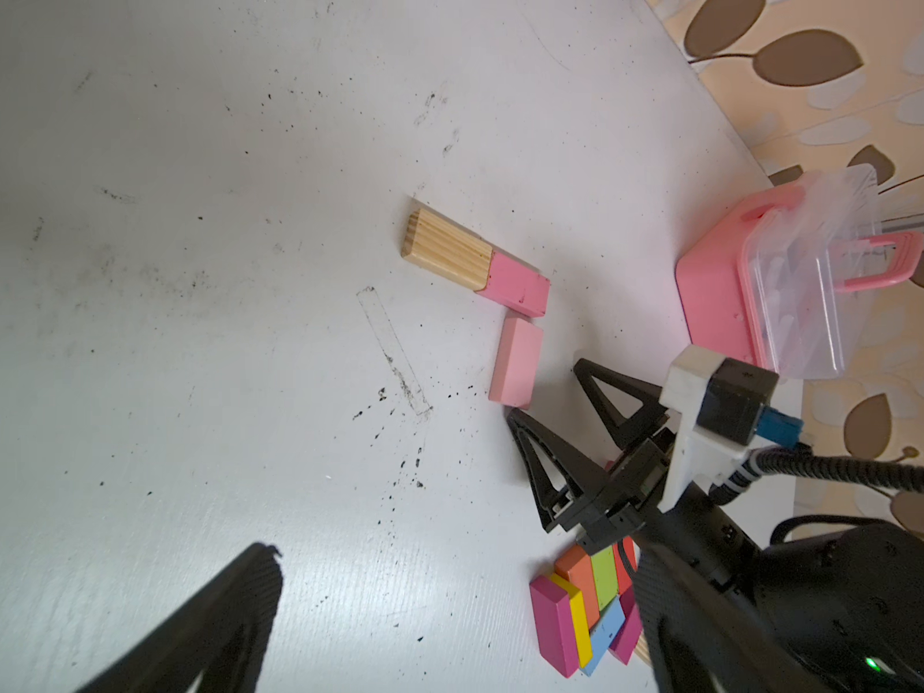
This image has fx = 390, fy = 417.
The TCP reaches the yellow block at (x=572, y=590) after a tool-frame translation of 8.8cm to the right, 20.8cm down and 12.6cm forward.
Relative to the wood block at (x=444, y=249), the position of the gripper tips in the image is lower.
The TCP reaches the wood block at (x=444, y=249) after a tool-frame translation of 1.0cm to the left, 2.8cm up and 18.5cm forward.
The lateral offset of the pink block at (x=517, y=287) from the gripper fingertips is 4.2cm to the right.
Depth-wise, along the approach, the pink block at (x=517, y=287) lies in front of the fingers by 20.8cm.
